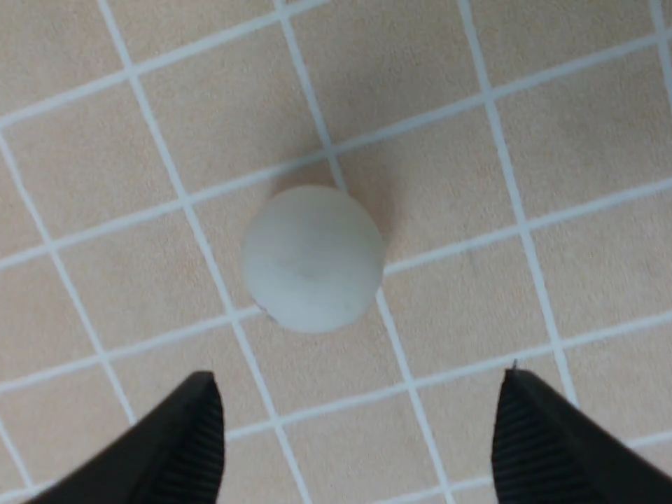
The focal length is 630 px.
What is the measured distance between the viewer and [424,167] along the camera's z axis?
187 mm

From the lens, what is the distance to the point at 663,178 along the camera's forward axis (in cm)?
18.1

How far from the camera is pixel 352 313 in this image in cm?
17.1

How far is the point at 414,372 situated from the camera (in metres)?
0.204

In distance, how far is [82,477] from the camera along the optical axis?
81 mm

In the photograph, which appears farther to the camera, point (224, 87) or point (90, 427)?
point (90, 427)

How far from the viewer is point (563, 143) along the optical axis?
182 mm

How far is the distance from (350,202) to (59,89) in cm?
9.5

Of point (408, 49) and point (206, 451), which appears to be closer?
point (206, 451)

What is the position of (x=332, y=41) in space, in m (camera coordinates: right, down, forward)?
(-0.001, -0.060, 0.181)

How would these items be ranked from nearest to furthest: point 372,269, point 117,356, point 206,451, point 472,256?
point 206,451
point 372,269
point 472,256
point 117,356

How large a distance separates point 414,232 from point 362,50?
0.055m

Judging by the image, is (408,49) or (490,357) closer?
(408,49)

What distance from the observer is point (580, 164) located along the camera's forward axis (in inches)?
7.19

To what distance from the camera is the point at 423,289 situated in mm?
197

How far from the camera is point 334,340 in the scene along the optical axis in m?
0.204

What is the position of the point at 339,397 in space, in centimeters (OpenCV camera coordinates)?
(0.1, 4.8, 20.9)

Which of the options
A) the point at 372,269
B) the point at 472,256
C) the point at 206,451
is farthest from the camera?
the point at 472,256

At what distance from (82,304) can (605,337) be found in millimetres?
168

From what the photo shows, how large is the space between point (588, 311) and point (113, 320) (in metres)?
0.152

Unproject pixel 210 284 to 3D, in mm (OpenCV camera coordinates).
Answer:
(-40, 10, 204)

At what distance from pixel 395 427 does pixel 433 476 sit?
2.2 centimetres

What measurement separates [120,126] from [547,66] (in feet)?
0.412
